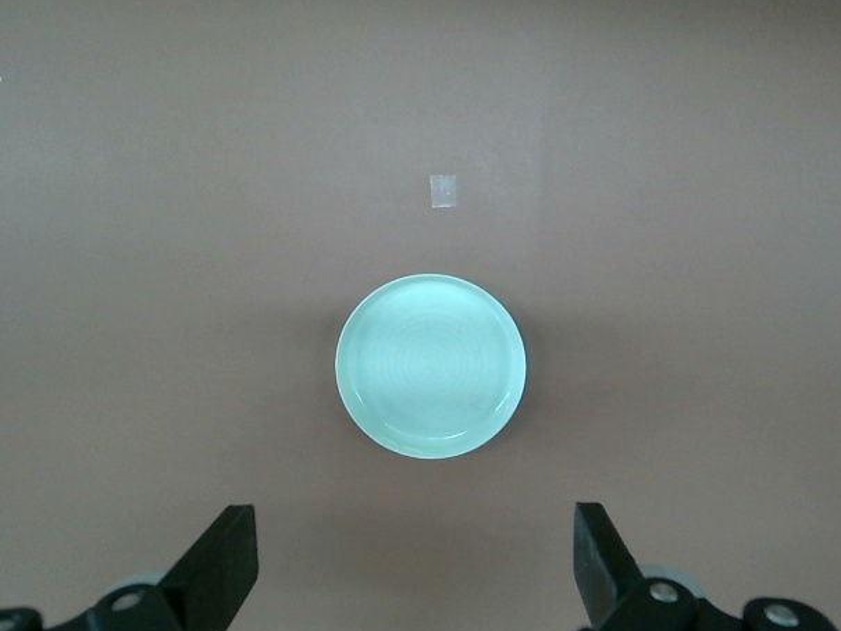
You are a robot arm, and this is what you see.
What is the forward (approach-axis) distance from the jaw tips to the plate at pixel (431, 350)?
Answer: The plate at pixel (431, 350) is 37.2 cm ahead.
